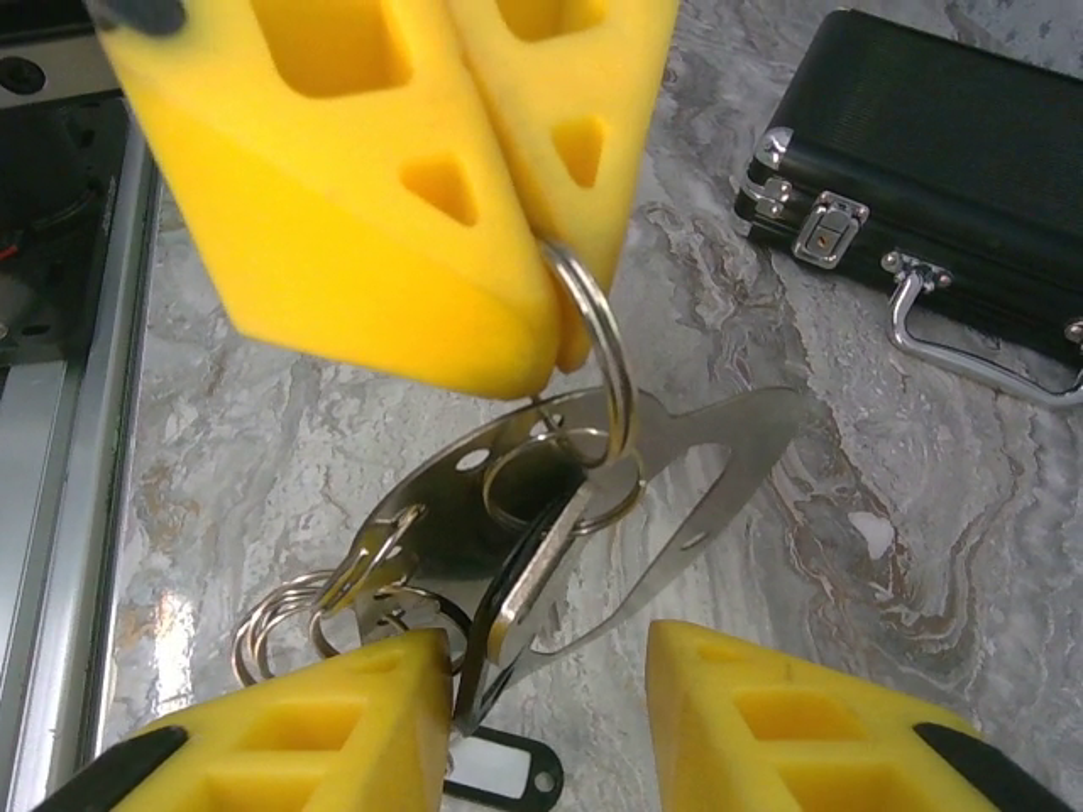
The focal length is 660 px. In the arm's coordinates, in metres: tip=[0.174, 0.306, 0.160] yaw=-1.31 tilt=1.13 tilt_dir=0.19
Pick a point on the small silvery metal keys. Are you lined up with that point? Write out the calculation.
Small silvery metal keys: pixel (538, 584)
Spot straight below the gripper: (551, 656)
Error right in the image ≈ -0.004 m
Error up in the image ≈ 0.006 m
Image right, in the arm's axes = (cos(yaw), sin(yaw)) = (cos(-1.31), sin(-1.31)) = (0.258, -0.966)
Image up, in the arm's axes = (-sin(yaw), cos(yaw)) = (0.966, 0.258)
Move = error right * image right + error up * image up = -0.004 * (0.258, -0.966) + 0.006 * (0.966, 0.258) = (0.005, 0.005) m
New position = tip + move = (0.174, 0.306) + (0.005, 0.005) = (0.179, 0.311) m
Distance to move = sqrt(0.005^2 + 0.005^2) = 0.007 m
Lined up (within 0.02 m)? 0.007 < 0.02, so yes
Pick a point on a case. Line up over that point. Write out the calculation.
Case: pixel (948, 153)
Spot straight below the gripper: (551, 656)
Error right in the image ≈ 0.226 m
Error up in the image ≈ 0.288 m
Image right, in the arm's axes = (cos(yaw), sin(yaw)) = (cos(-1.31), sin(-1.31)) = (0.258, -0.966)
Image up, in the arm's axes = (-sin(yaw), cos(yaw)) = (0.966, 0.258)
Move = error right * image right + error up * image up = 0.226 * (0.258, -0.966) + 0.288 * (0.966, 0.258) = (0.337, -0.144) m
New position = tip + move = (0.174, 0.306) + (0.337, -0.144) = (0.511, 0.162) m
Distance to move = sqrt(0.337^2 + (-0.144)^2) = 0.366 m
Lined up to begin with (within 0.02 m)? 0.366 >= 0.02, so no
